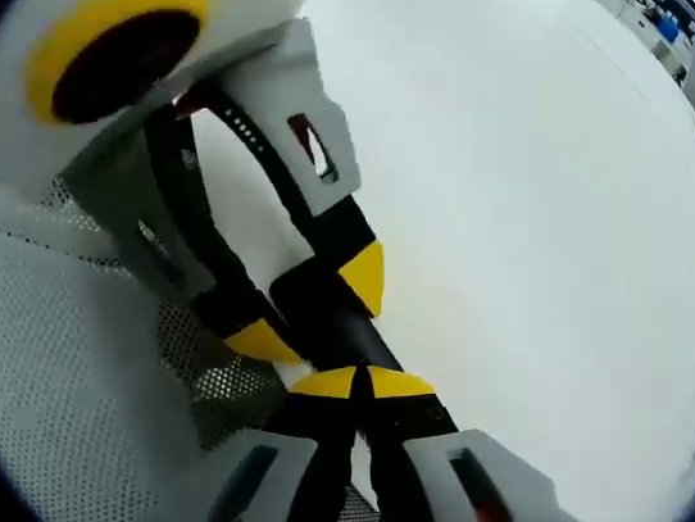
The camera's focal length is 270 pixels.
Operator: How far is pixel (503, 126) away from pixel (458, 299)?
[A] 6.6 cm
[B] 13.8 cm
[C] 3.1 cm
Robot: B
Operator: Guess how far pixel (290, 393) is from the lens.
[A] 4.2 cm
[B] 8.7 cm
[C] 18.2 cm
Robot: B
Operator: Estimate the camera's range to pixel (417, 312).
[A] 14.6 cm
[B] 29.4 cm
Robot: A
